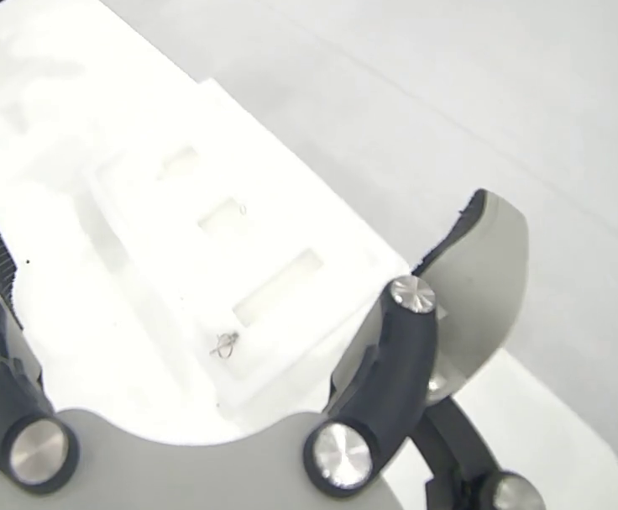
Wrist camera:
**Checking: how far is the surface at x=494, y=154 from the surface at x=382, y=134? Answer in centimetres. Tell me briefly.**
Close to 30.0 cm.

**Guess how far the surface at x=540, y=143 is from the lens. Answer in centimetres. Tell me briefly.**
Close to 120.9 cm.

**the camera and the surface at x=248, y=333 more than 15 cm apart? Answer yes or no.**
Yes.

